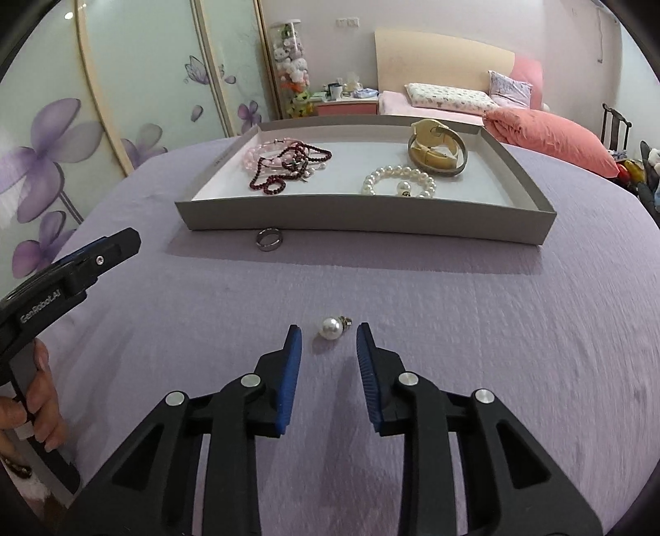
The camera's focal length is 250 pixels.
<question>What is the depth separation between the point at (314, 337) and the tray at (363, 214), the farther of the two (cm)? Leave out the unit.</question>
<answer>3.6</answer>
<question>How much greater is the camera distance to the purple cloth at (454, 330) than to the point at (281, 463) (cm)? Leave out the unit.</question>
<answer>3.6</answer>
<question>Estimate the camera's range to the pearl earring at (331, 328). Report lengths in cm. Leave out the unit.</question>
<answer>13.5</answer>
<question>Which is nearest the camera out of the point at (319, 465) and the point at (294, 121)?</question>
<answer>point at (319, 465)</answer>
<question>Please tell me the depth of the point at (458, 91) as seen from the camera. Report lengths in cm. Leave out the unit.</question>
<answer>136.4</answer>
<question>Say the depth of the point at (225, 207). Report lengths in cm. Leave out the unit.</question>
<answer>19.1</answer>
<question>Tell me how far it is between the pearl earring at (331, 328) and the tray at (363, 214). Report lengths in cm. Leave out the unit.</question>
<answer>8.5</answer>
